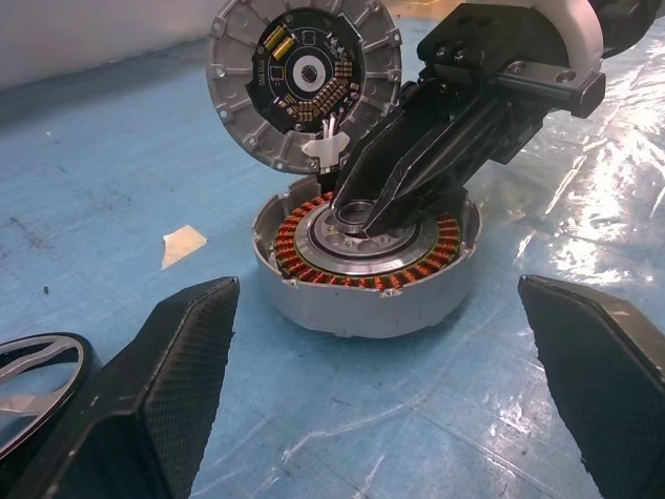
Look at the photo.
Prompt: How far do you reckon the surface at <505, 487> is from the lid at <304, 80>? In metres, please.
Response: 0.177 m

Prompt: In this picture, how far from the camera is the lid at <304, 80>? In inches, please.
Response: 7.5 in

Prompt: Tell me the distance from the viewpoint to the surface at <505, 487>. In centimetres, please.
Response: 12.2 cm

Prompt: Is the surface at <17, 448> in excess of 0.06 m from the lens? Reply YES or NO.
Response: YES

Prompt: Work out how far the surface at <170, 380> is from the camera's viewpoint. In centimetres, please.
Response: 6.7 cm

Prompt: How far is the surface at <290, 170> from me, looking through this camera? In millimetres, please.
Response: 198 mm

